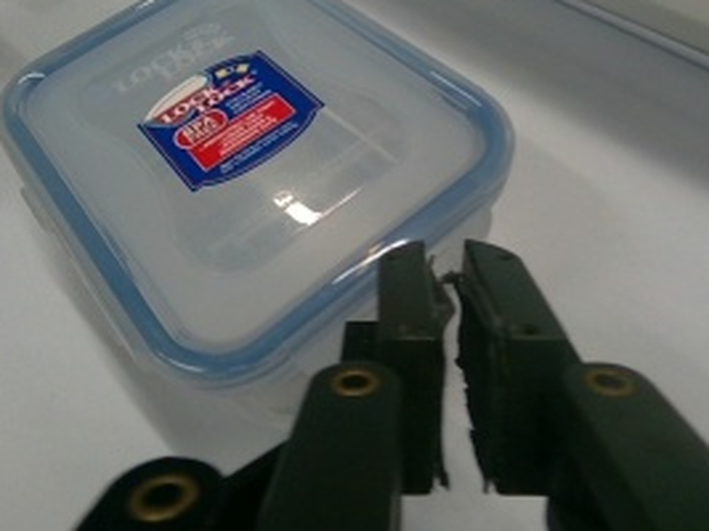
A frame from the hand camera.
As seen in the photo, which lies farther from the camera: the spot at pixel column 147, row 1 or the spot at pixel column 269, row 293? The spot at pixel column 147, row 1.
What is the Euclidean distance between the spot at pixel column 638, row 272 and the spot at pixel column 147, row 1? 15.9 centimetres.
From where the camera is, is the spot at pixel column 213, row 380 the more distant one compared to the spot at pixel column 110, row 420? No.
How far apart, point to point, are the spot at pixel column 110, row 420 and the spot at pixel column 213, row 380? 7.1 centimetres.
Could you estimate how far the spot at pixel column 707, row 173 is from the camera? 16.9 centimetres.
